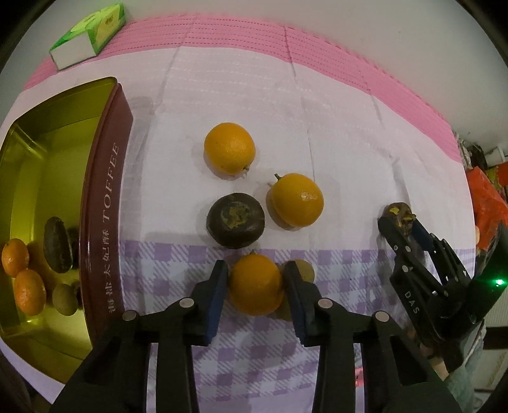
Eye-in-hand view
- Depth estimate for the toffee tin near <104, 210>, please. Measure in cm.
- Approximately 10cm.
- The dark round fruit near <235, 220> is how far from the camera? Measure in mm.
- Close to 123mm.
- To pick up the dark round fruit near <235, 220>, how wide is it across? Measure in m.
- I'd say 0.04m.
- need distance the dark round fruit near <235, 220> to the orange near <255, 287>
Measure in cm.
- Roughly 4cm in a straight line.
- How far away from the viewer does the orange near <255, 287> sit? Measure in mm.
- 107mm from the camera.
